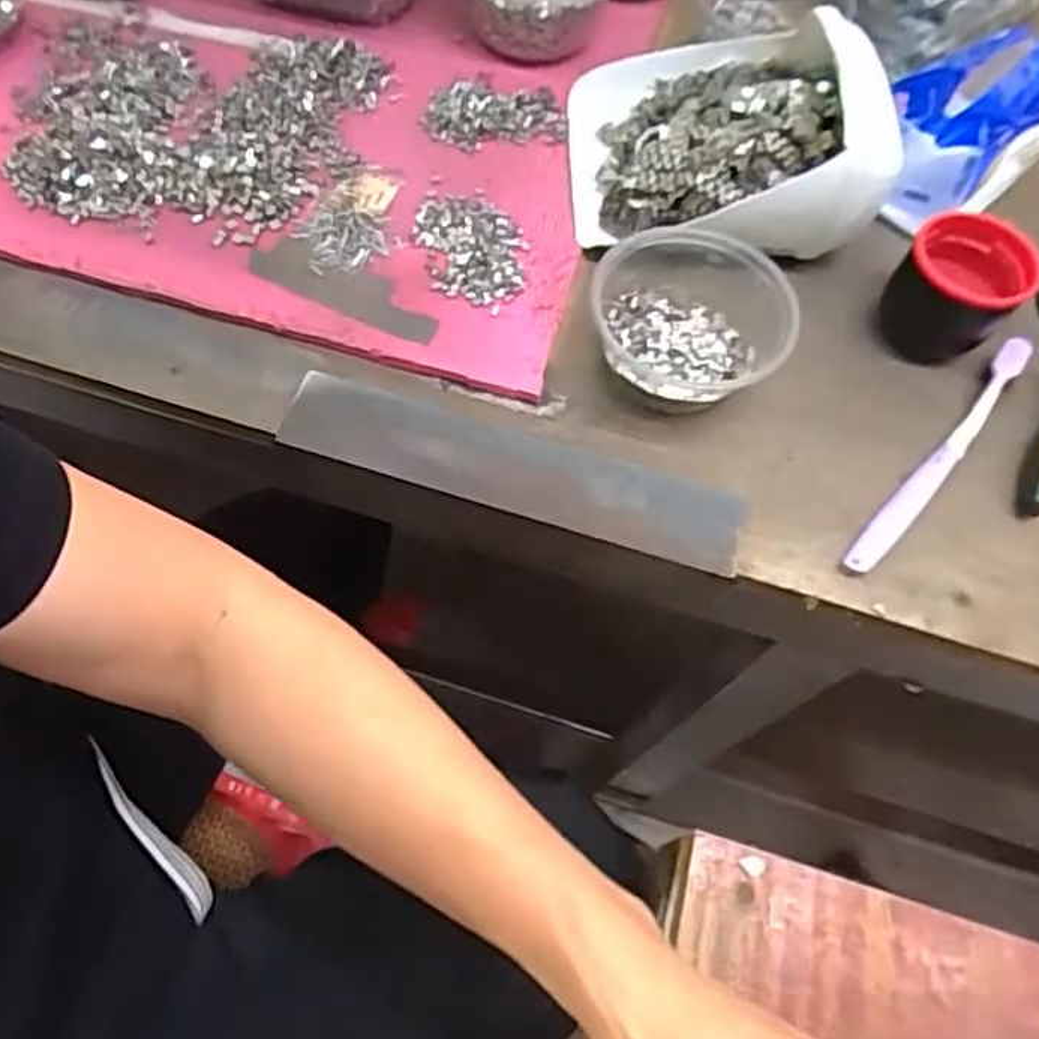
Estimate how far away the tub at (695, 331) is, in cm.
46.5
